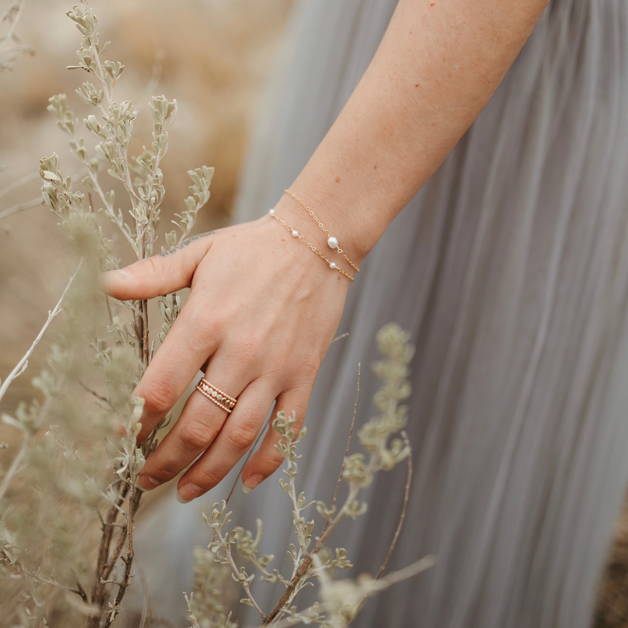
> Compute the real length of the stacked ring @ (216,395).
Roughly 0.020m.
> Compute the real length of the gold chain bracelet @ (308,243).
Roughly 0.059m.
